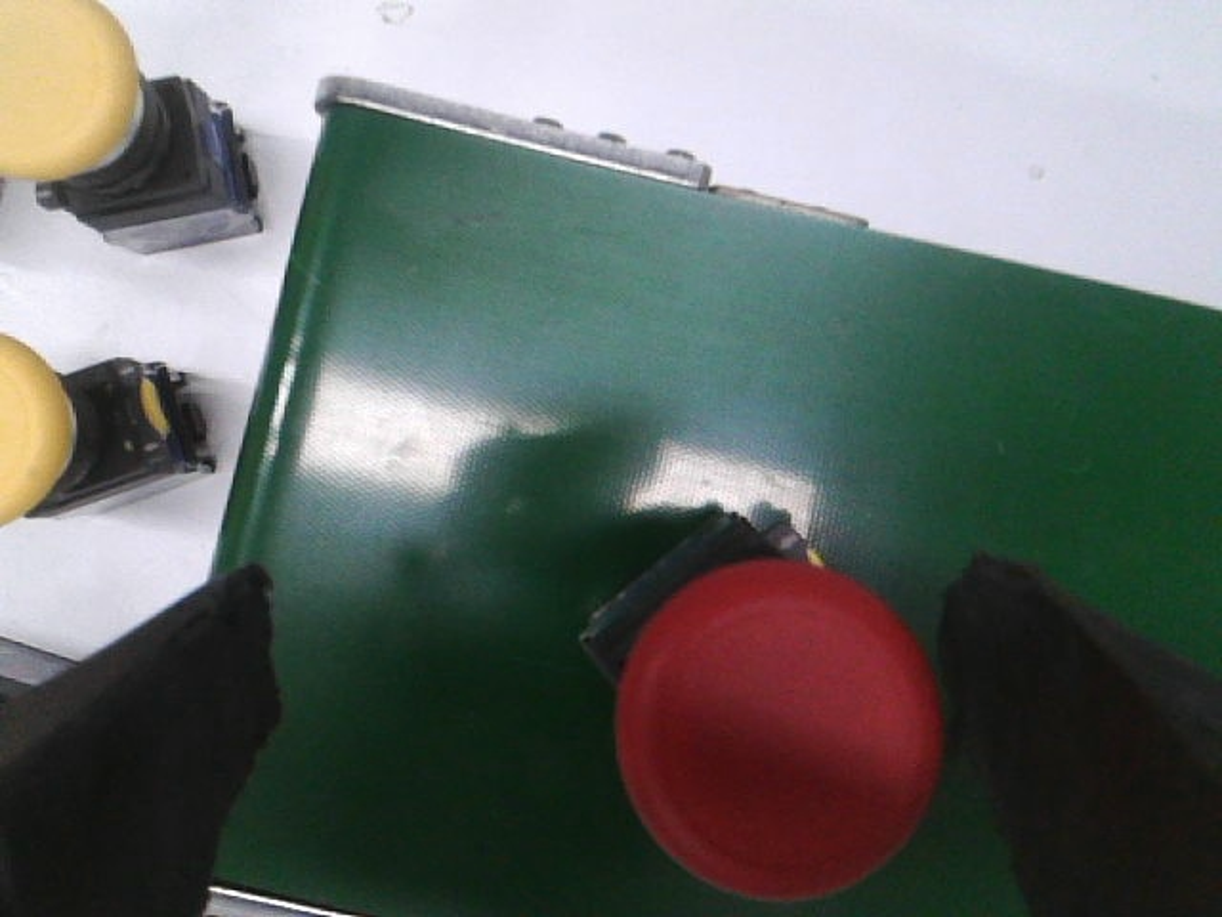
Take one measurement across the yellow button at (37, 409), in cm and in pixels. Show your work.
Actual size ≈ 2.8 cm
Edge pixels: (37, 354), (37, 505)
Apparent size = 505 - 354 = 151 px
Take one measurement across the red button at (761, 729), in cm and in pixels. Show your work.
Actual size ≈ 3.9 cm
Edge pixels: (617, 729), (942, 729)
Apparent size = 942 - 617 = 325 px
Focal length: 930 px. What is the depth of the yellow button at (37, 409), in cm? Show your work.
Depth = focal length · actual size / apparent size = 930 · 2.8 / 151 = 17.2 cm
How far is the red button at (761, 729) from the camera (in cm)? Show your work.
Depth = focal length · actual size / apparent size = 930 · 3.9 / 325 = 11.2 cm
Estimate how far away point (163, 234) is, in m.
0.235
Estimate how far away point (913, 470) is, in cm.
18.5
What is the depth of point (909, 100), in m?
0.259
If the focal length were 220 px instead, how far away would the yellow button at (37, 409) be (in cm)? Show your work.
Depth = focal length · actual size / apparent size = 220 · 2.8 / 151 = 4.1 cm
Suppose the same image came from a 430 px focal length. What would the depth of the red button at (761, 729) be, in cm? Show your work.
Depth = focal length · actual size / apparent size = 430 · 3.9 / 325 = 5.2 cm
